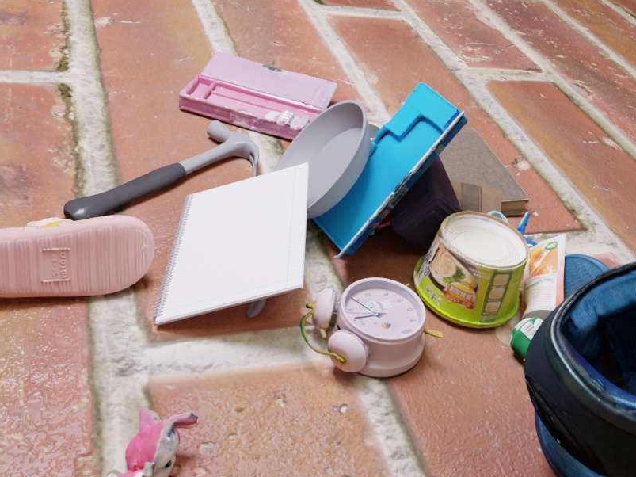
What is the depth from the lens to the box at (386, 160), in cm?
95.8
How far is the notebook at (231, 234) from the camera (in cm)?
89.7
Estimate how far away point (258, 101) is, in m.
1.22
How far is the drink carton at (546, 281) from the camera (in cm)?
96.5
